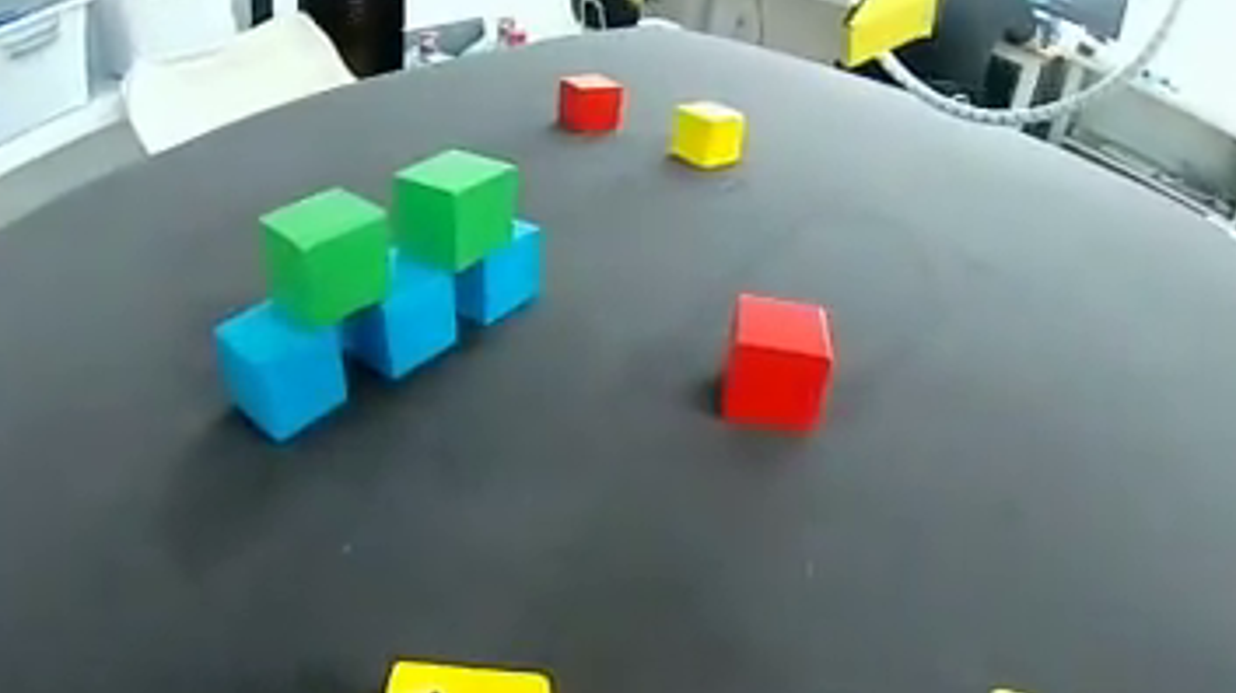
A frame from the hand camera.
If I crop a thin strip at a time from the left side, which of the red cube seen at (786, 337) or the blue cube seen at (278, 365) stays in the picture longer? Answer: The red cube.
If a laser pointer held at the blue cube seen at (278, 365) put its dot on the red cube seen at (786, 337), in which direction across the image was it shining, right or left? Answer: Right.
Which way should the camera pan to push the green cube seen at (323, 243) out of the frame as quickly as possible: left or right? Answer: Right.
